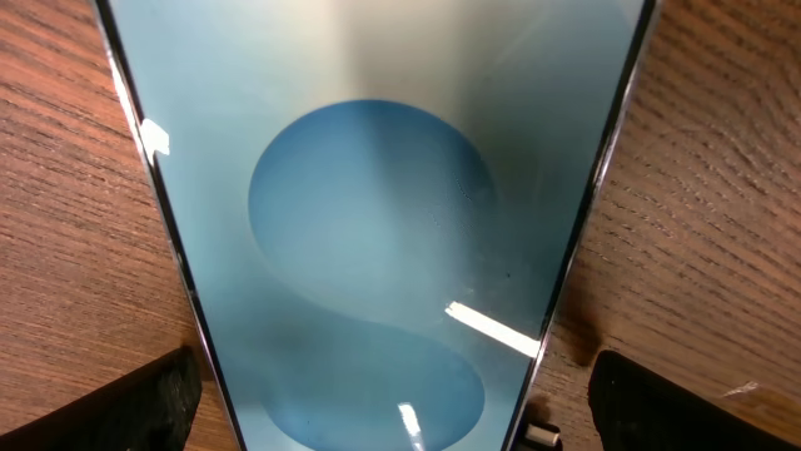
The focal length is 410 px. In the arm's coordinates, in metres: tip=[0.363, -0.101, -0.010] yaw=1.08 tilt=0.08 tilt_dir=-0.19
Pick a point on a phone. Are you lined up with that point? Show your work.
Phone: pixel (373, 135)
Spot straight below the gripper: (396, 363)
Error right in the image ≈ -0.004 m
Error up in the image ≈ 0.057 m
Image right, in the arm's axes = (cos(yaw), sin(yaw)) = (cos(1.08), sin(1.08)) = (0.471, 0.882)
Image up, in the arm's axes = (-sin(yaw), cos(yaw)) = (-0.882, 0.471)
Move = error right * image right + error up * image up = -0.004 * (0.471, 0.882) + 0.057 * (-0.882, 0.471) = (-0.052, 0.023) m
Target = tip + move = (0.363, -0.101) + (-0.052, 0.023) = (0.311, -0.078) m
Length of the move = sqrt((-0.052)^2 + 0.023^2) = 0.057 m
Lined up (within 0.02 m)? 0.057 >= 0.02, so no
